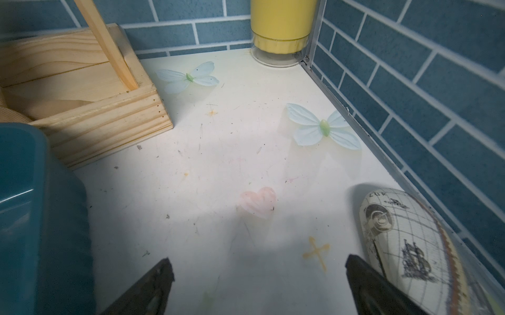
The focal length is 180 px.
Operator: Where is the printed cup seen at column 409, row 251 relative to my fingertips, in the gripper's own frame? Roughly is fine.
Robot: 0.11 m to the right, 0.02 m down, 0.02 m forward
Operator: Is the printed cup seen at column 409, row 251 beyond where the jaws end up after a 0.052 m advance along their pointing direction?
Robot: no
